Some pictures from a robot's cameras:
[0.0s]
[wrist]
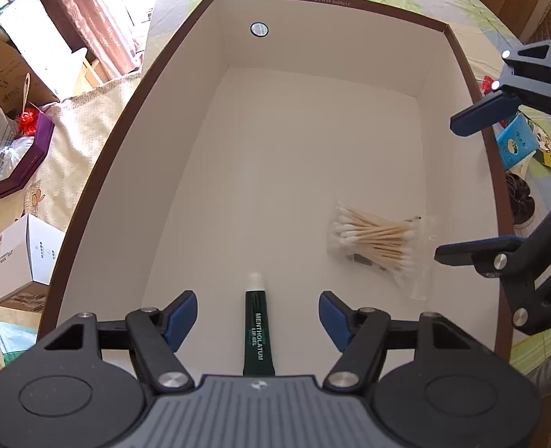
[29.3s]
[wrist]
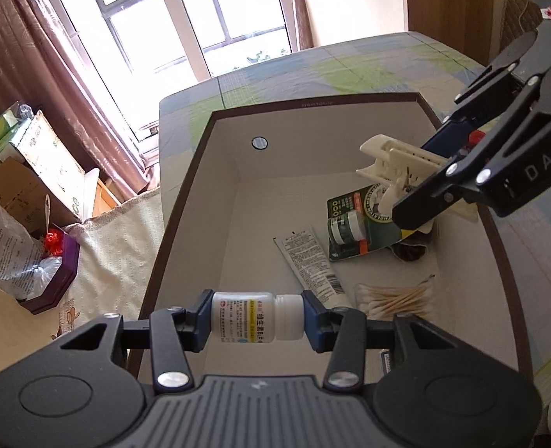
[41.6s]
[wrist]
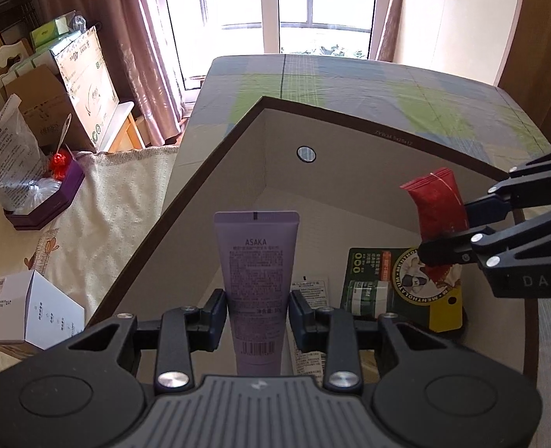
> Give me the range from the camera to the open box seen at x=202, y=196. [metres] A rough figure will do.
0.20 m
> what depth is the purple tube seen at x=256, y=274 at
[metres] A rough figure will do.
0.14 m
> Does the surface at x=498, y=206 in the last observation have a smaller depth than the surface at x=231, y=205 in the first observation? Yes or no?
yes
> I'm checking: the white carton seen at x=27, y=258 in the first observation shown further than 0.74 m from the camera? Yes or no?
no
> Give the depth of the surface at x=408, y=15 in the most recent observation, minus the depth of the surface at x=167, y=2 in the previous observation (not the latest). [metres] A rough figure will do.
-0.18 m
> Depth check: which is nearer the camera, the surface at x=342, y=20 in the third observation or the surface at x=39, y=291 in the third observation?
the surface at x=39, y=291 in the third observation
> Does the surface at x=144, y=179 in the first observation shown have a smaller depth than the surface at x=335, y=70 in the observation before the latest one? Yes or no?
yes
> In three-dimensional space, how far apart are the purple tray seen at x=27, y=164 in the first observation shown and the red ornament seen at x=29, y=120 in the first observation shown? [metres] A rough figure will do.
0.15 m
